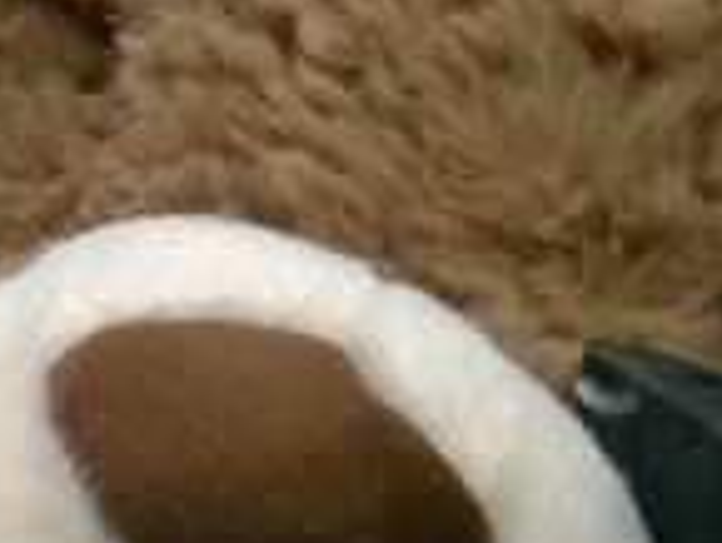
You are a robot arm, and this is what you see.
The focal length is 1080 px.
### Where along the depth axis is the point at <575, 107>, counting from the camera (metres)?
0.127

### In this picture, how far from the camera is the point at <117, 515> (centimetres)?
8.2

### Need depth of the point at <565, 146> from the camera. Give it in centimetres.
12.5

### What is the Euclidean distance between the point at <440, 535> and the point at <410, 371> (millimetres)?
14

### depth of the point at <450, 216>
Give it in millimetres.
126

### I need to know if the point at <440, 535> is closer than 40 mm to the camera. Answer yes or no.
no

